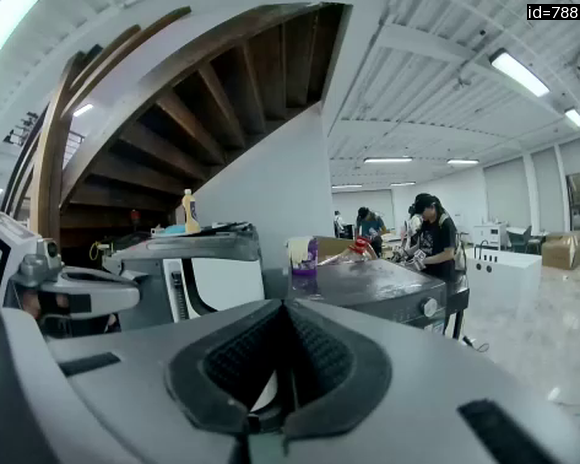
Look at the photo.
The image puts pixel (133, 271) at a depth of 59 cm.
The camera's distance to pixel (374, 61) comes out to 130 cm.
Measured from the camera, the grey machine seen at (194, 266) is 64 cm away.
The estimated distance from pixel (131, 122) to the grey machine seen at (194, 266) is 81 cm.
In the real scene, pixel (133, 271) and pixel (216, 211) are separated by 136 cm, point to point.
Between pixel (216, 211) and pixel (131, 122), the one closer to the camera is pixel (131, 122).
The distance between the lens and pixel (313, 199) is 204 cm.
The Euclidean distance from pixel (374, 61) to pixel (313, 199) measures 160 cm.
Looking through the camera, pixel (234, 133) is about 144 cm away.
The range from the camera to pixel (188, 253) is 65 cm.
